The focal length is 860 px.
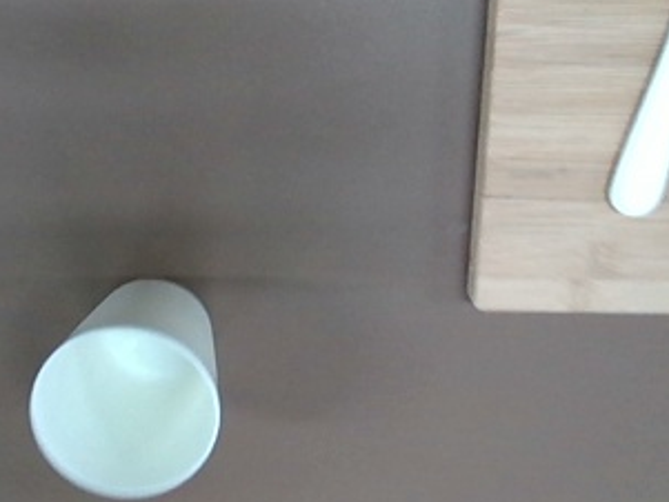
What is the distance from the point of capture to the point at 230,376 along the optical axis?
42.6 cm

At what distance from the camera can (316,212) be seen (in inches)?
15.77

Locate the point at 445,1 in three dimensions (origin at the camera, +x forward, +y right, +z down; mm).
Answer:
(373, 47, -108)

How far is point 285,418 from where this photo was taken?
1.427ft

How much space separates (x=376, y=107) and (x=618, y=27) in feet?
0.353

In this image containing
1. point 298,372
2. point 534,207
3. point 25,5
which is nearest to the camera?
point 25,5

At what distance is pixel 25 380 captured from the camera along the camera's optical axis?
0.421 meters

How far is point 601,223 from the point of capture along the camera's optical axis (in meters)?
0.399

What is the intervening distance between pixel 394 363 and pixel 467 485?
0.081 metres

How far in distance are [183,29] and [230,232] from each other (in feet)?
0.311

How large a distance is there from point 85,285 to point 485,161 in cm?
19.6

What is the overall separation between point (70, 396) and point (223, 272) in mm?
94

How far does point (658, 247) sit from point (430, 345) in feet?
0.375

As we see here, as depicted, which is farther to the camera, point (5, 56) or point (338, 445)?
point (338, 445)

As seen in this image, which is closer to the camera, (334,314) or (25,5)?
(25,5)

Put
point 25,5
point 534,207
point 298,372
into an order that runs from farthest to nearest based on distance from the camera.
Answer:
point 298,372 > point 534,207 > point 25,5

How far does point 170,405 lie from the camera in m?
0.379

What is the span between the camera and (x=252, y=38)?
0.373 meters

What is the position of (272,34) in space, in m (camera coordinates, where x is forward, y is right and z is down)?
(0.373, -0.027, -0.095)

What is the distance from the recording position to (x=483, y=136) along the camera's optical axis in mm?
387

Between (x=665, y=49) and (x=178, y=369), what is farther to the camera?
(x=178, y=369)

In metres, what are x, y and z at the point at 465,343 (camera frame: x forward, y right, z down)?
(0.426, 0.063, 0.045)

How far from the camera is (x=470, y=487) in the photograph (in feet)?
1.486
